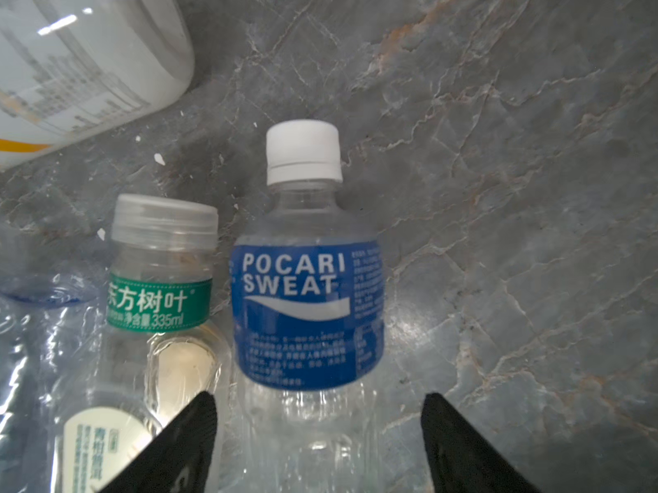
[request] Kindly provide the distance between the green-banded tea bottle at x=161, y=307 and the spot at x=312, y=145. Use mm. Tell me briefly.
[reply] distance from the green-banded tea bottle at x=161, y=307 to the spot at x=312, y=145 is roughly 86 millimetres
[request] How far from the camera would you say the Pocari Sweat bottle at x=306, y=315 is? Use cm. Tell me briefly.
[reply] The Pocari Sweat bottle at x=306, y=315 has a depth from the camera of 9.2 centimetres.
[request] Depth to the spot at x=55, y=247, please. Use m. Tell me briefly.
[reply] The range from the camera to the spot at x=55, y=247 is 0.149 metres.
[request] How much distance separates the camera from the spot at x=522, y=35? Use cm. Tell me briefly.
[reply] In camera coordinates, the spot at x=522, y=35 has a depth of 14.4 centimetres.
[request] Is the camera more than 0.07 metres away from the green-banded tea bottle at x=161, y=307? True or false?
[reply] True.
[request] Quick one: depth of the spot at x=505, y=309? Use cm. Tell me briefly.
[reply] Seen from the camera, the spot at x=505, y=309 lies at a depth of 16.0 centimetres.
